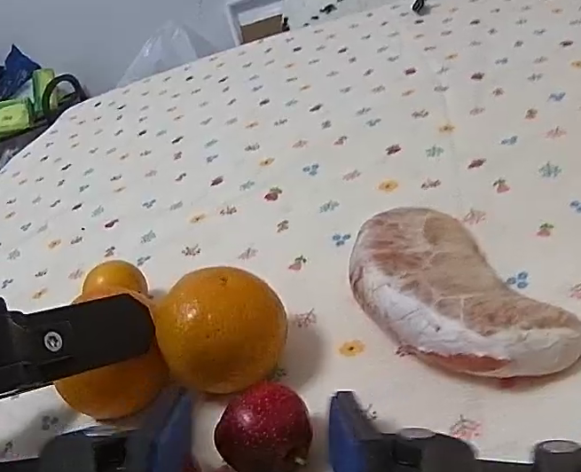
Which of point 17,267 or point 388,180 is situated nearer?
point 388,180

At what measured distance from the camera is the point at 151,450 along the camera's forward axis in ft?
0.331

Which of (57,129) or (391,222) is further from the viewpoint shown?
(57,129)

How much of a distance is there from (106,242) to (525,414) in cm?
21.8

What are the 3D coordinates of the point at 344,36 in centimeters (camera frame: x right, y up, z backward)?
(3.8, 13.7, -44.2)

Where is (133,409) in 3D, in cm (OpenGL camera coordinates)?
(-4.8, -5.3, -19.4)

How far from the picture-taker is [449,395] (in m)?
0.168

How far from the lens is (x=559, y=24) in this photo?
344 millimetres

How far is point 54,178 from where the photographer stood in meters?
0.411

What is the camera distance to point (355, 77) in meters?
0.373

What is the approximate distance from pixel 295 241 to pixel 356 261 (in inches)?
2.39

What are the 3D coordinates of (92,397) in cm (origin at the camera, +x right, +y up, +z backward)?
(-5.9, -4.8, -18.7)

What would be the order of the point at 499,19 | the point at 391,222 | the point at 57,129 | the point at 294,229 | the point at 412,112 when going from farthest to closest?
the point at 57,129
the point at 499,19
the point at 412,112
the point at 294,229
the point at 391,222

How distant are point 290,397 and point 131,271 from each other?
0.102m

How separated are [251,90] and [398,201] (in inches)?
7.50

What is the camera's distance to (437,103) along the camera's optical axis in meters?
0.309

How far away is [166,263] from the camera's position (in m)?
0.272

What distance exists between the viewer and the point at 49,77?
5.685 feet

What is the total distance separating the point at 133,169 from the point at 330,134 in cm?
12.4

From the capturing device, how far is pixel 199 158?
353 mm

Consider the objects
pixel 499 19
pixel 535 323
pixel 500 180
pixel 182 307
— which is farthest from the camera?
pixel 499 19

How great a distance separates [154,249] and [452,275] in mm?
145

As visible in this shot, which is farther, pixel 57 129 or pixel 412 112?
pixel 57 129
